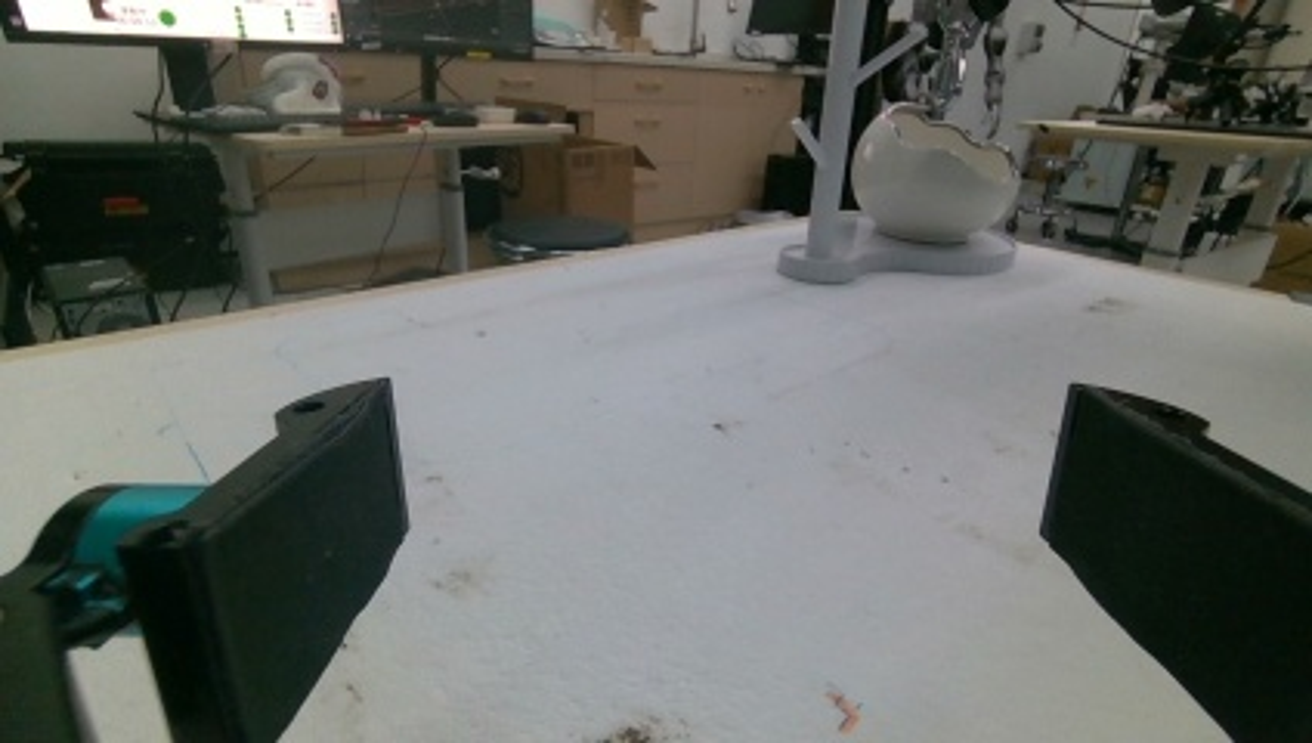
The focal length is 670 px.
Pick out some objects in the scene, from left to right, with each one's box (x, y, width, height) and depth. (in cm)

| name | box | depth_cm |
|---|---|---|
| white desk | [0, 223, 1312, 520] | 23.9 |
| black storage case | [3, 142, 223, 149] | 217.7 |
| black keyboard | [136, 111, 207, 22] | 129.9 |
| white desk | [207, 124, 365, 182] | 148.1 |
| black keyboard | [347, 102, 126, 19] | 165.6 |
| black round stool | [486, 217, 145, 46] | 140.6 |
| cardboard box | [501, 136, 152, 90] | 222.4 |
| white ceramic cup | [851, 105, 170, 140] | 52.7 |
| white desk | [1021, 121, 291, 164] | 175.6 |
| black keyboard | [1095, 115, 217, 24] | 177.8 |

